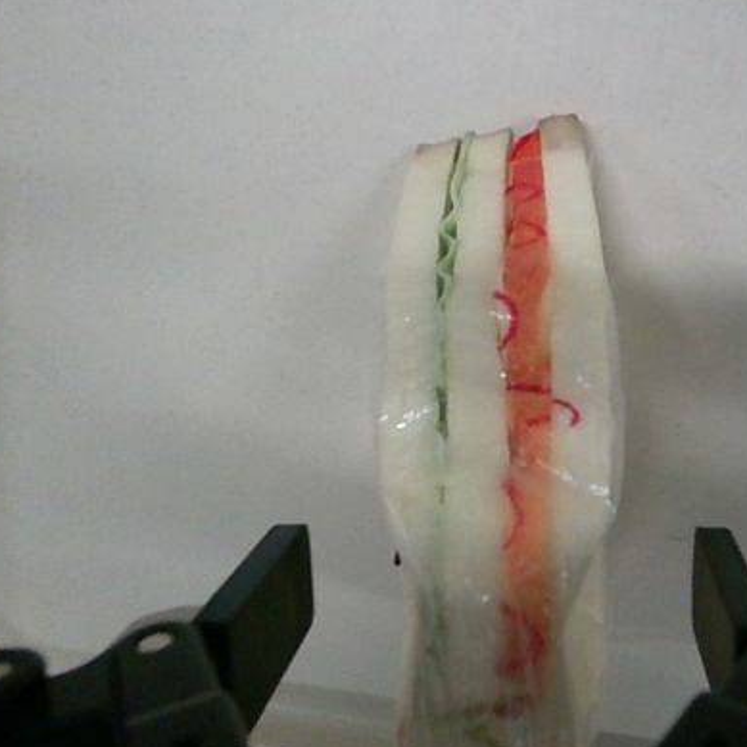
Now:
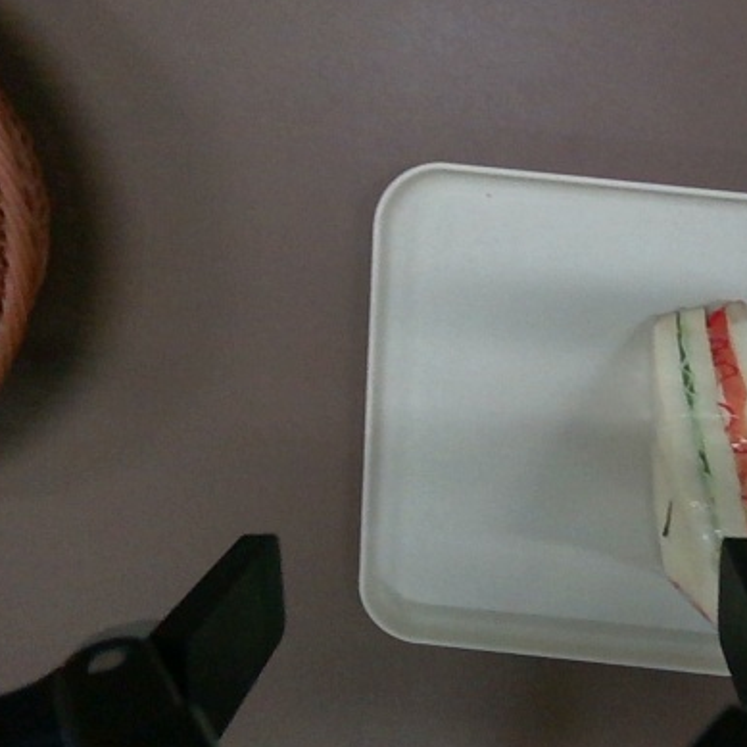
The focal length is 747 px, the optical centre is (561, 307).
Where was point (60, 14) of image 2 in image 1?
out of view
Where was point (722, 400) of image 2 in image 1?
[502, 288]
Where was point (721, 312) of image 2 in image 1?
[533, 135]
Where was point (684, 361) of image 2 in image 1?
[448, 220]
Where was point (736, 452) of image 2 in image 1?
[509, 388]
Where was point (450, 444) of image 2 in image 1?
[81, 376]
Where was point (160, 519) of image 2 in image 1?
out of view
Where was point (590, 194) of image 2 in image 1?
out of view
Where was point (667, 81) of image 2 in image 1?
out of view
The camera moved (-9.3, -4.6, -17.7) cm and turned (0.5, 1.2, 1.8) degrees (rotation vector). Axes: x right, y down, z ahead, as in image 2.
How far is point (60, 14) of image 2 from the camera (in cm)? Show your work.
Match in image 1: out of view, so can't triangulate
Depth ~ 36.4 cm
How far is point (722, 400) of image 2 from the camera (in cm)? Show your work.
Match in image 1: (502, 288)
Lens distortion: small
Without the rotation = (502, 288) rotated by (-0.5, -1.2, -1.8) degrees = (486, 297)
Disparity in x = 486 - 722 = -236 px
Pixels from centre = 486 - 561 = -75 px
Depth = (focal length * move right - pixels from centre * move ahead) / disparity = (747 * (-9.3) - (-75) * (-17.7)) / (-236) = (-6947.1 - 1327.5) / (-236) = -8274.6 / (-236) = 35.1 cm
